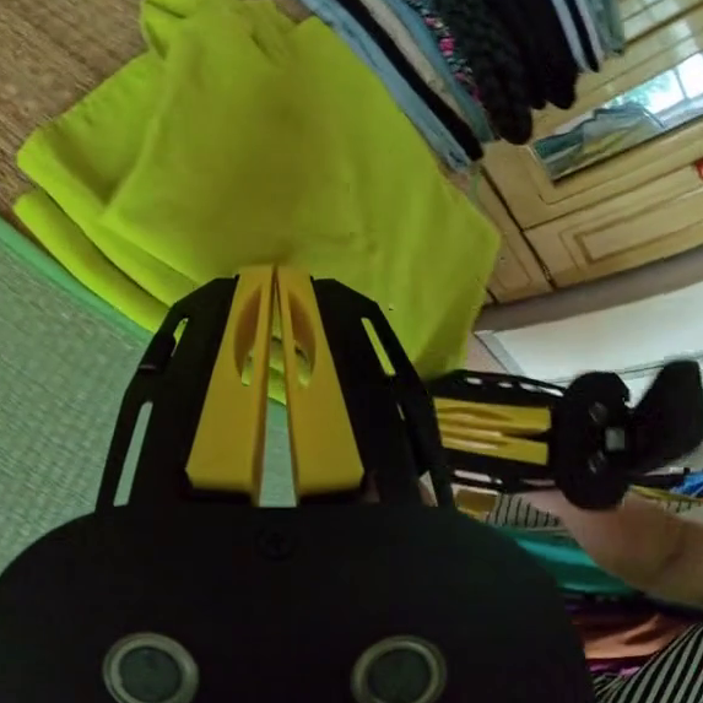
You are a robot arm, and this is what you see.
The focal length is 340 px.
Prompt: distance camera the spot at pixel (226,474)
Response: 6.5 cm

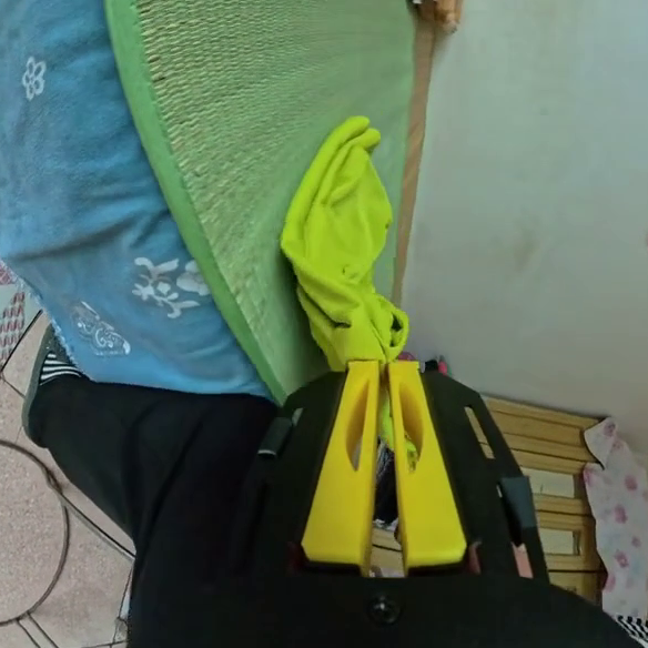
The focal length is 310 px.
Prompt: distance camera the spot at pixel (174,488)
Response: 22.2 cm

